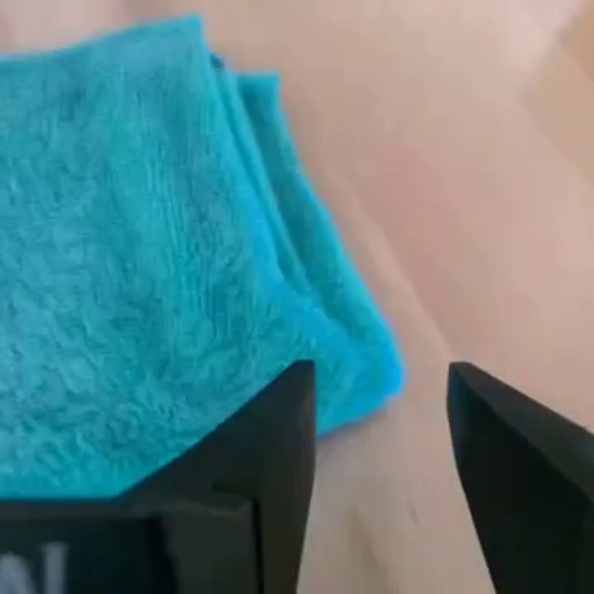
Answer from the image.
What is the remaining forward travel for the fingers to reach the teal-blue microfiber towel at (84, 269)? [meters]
0.042
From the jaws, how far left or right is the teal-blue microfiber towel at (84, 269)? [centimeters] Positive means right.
-8.2
